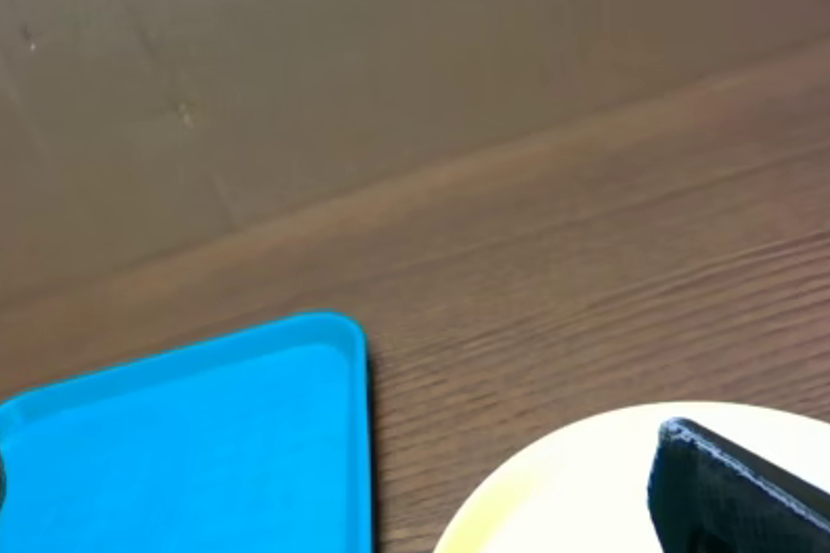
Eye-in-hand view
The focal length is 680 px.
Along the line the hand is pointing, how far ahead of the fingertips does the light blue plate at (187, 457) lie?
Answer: 22 centimetres
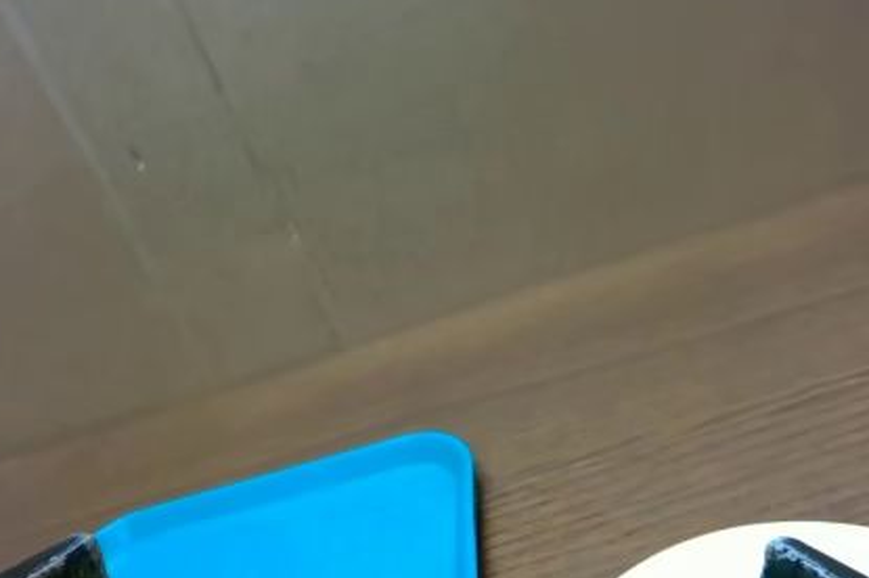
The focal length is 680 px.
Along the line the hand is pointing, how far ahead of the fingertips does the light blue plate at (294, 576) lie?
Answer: 22 centimetres
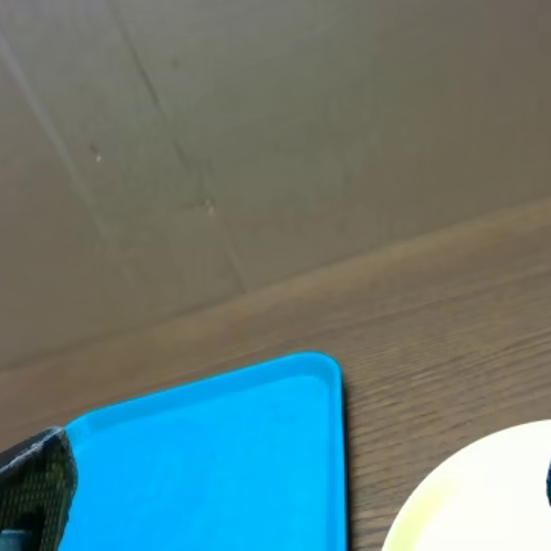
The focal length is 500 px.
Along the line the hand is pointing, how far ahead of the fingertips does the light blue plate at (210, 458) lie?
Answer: 22 centimetres
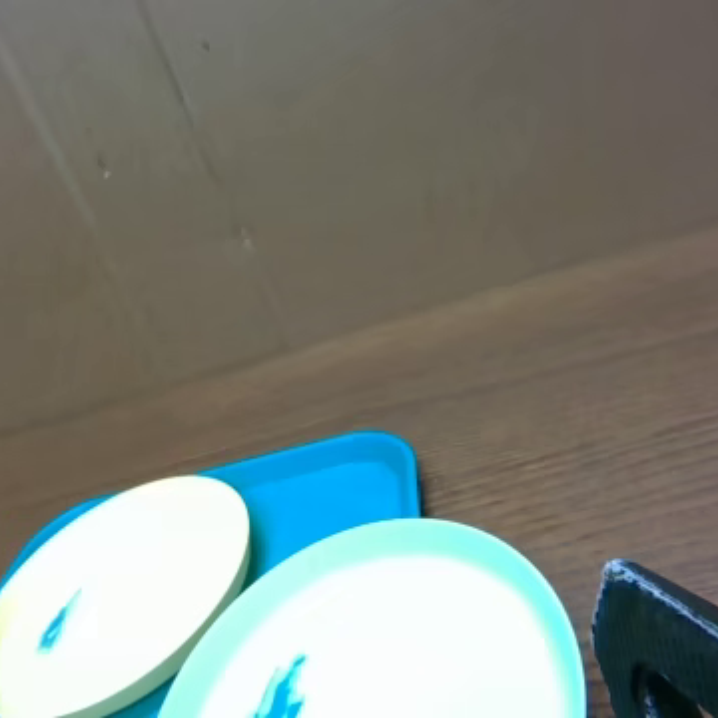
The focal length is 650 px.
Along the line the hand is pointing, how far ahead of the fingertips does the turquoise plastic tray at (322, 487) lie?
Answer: 29 centimetres
